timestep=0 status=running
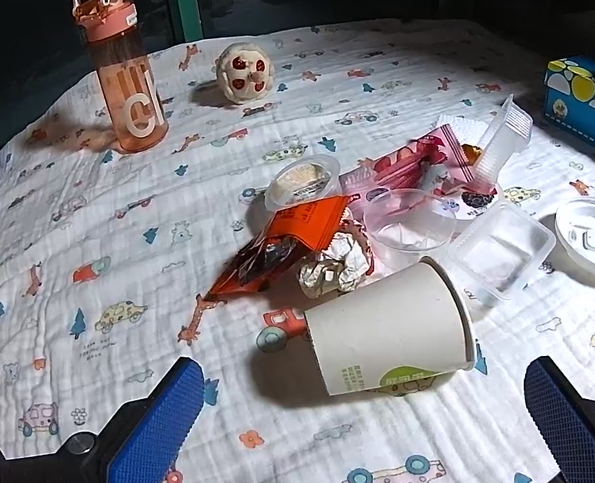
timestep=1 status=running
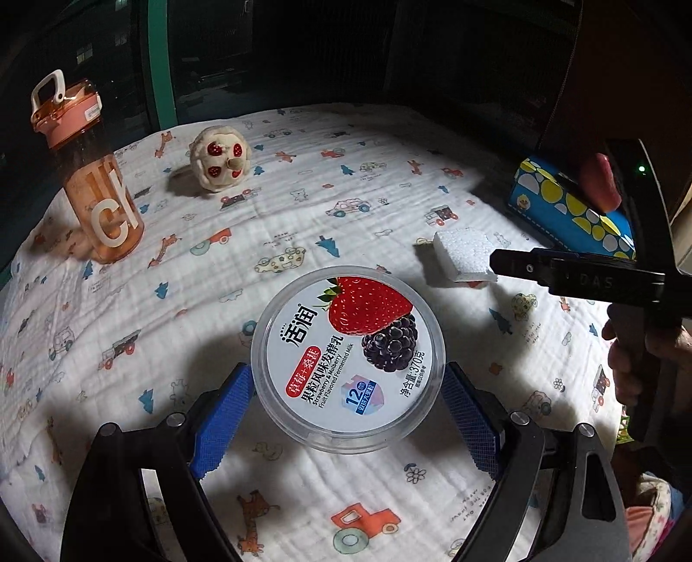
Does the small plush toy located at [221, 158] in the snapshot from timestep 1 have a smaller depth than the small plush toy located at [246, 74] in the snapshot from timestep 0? Yes.
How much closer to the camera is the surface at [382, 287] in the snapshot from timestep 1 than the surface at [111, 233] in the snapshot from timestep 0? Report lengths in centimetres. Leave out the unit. 24.7
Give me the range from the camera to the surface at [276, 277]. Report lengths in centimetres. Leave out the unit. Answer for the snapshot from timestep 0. 28.0
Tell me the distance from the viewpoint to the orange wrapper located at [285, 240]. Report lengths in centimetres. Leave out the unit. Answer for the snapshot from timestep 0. 25.2
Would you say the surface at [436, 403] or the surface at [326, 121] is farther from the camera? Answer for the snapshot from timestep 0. surface at [326, 121]
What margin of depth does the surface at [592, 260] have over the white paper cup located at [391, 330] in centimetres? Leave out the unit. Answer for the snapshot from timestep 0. 5.0
